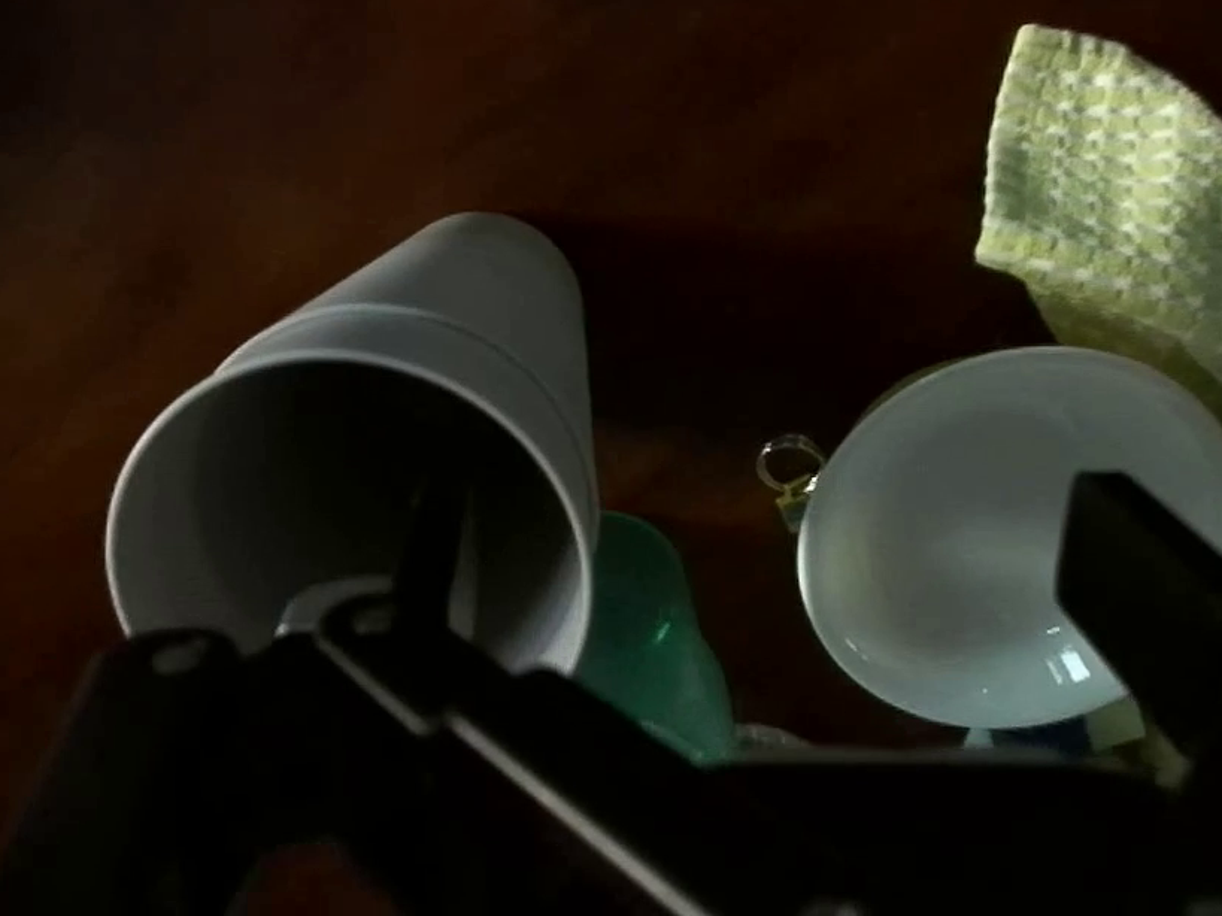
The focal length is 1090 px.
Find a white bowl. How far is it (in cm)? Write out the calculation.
Pixel: (939, 500)
Opposite edges: (874, 692), (1154, 370)
Size in the image = √((1154 − 874)² + (692 − 370)²) = 427 px
Real size ≈ 13.5 cm
Depth = focal length × real size / size in the image = 1090 × 13.5 / 427 = 34.5 cm
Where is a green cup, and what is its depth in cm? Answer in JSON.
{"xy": [648, 664], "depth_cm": 33.8}
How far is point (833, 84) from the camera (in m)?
0.35
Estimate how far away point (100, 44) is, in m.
0.36
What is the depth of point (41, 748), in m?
0.46
